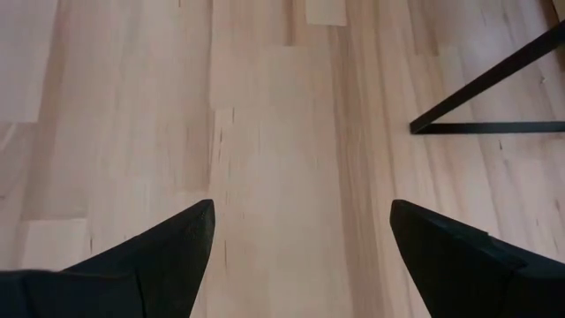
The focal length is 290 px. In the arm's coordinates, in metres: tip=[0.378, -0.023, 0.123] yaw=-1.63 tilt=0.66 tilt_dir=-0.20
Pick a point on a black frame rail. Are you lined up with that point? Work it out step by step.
Black frame rail: pixel (550, 40)
Going straight down, the gripper lands at: (275, 229)
Error right in the picture ≈ 0.125 m
Error up in the picture ≈ 0.087 m
Picture right, in the arm's axes = (cos(yaw), sin(yaw)) = (cos(-1.63), sin(-1.63)) = (-0.059, -0.998)
Picture up, in the arm's axes = (-sin(yaw), cos(yaw)) = (0.998, -0.059)
Move = error right · picture right + error up · picture up = 0.125 · (-0.059, -0.998) + 0.087 · (0.998, -0.059) = (0.079, -0.130) m
New position = tip + move = (0.378, -0.023) + (0.079, -0.130) = (0.457, -0.153) m
Length of the move = √(0.079² + (-0.130)²) = 0.152 m
Lined up (within 0.02 m)? 0.152 ≥ 0.02, so no
